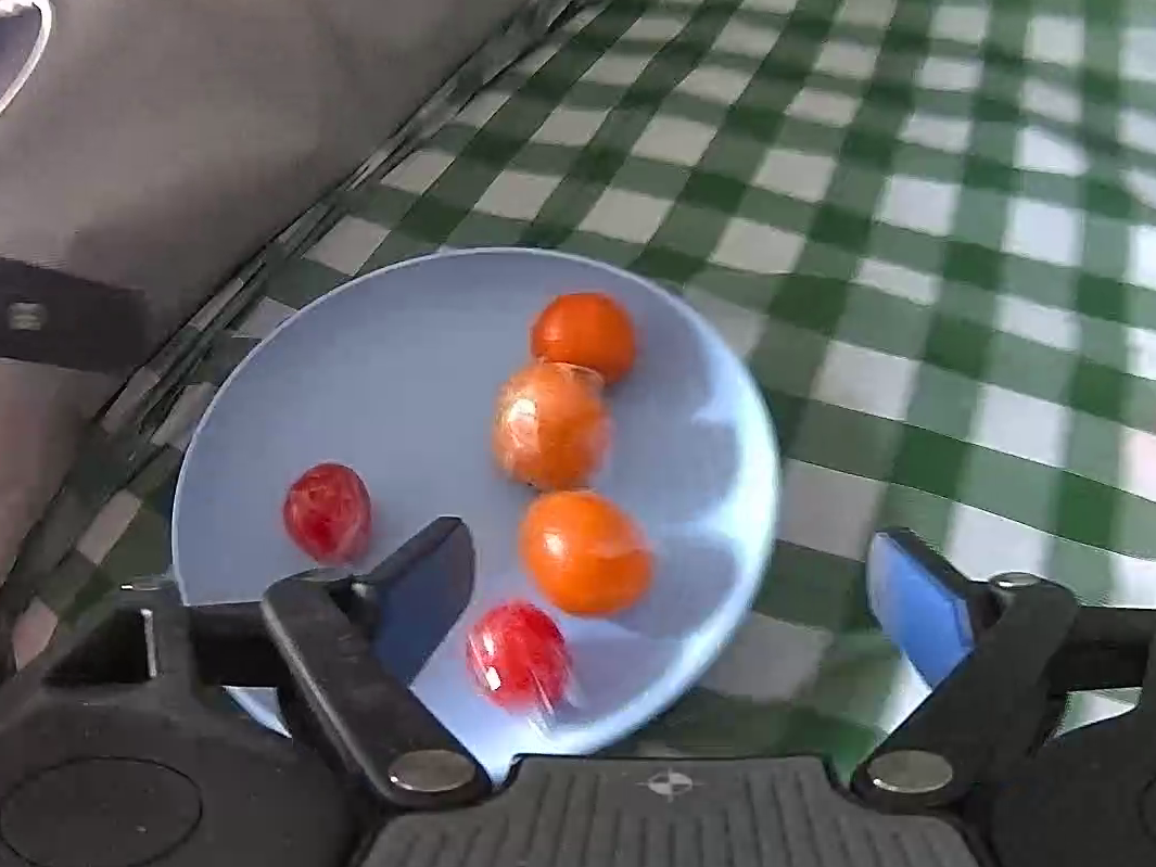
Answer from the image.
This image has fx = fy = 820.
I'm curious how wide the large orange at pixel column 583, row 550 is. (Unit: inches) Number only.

1.3

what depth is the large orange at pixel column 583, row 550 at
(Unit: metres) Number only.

0.216

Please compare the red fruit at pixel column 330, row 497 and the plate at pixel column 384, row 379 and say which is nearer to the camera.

red fruit

